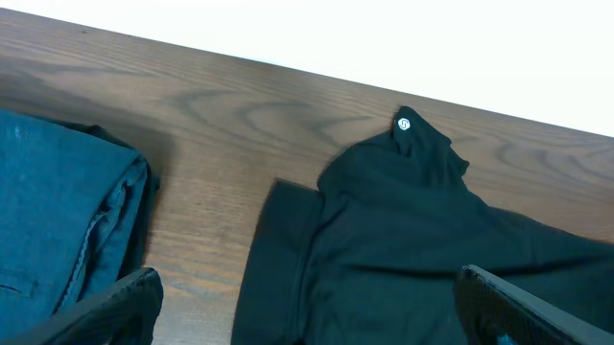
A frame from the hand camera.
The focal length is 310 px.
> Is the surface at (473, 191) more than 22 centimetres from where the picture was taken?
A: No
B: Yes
B
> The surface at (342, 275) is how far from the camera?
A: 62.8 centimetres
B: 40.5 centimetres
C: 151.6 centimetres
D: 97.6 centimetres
B
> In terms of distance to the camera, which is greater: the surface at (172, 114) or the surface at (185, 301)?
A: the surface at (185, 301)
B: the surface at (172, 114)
B
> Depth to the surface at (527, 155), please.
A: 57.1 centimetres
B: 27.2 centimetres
A
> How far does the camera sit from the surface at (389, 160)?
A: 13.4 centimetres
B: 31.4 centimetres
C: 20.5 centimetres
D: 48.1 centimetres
D
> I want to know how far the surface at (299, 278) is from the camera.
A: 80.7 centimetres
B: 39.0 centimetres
B
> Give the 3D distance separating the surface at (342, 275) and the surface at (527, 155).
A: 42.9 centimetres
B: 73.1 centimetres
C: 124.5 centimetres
A
